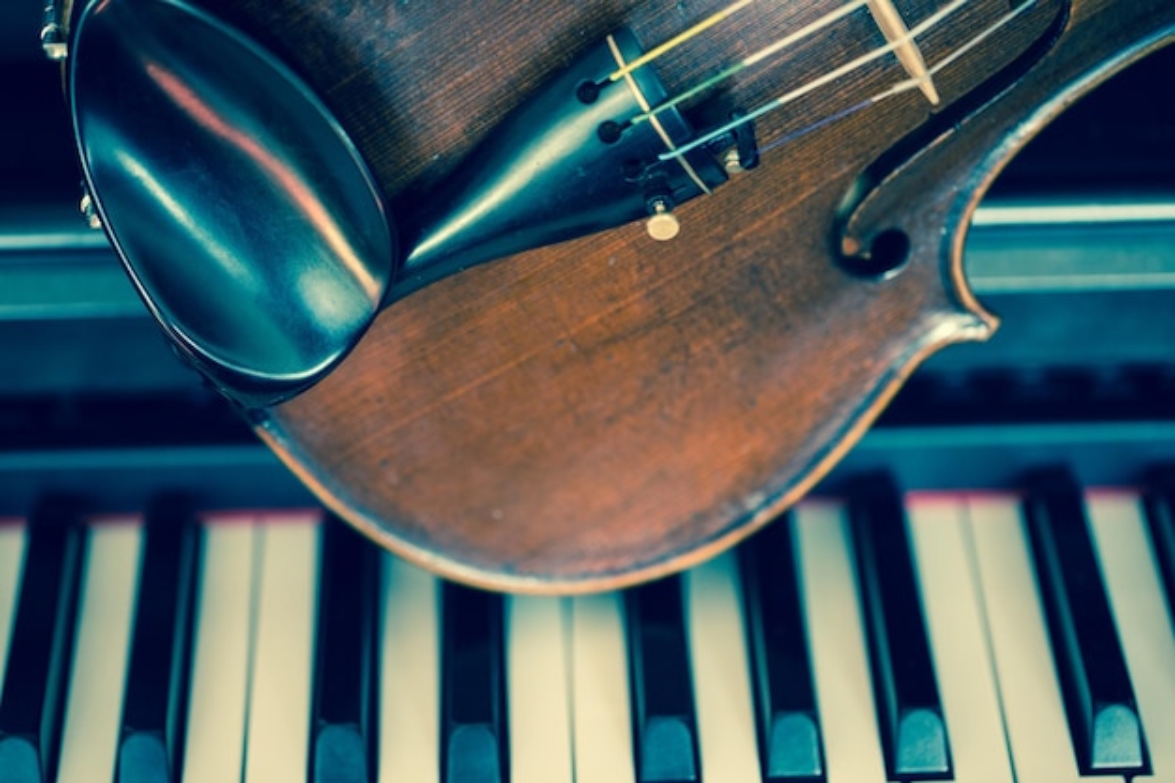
The scene depth at the black piano key seen at (1082,629) is 43.2 centimetres.
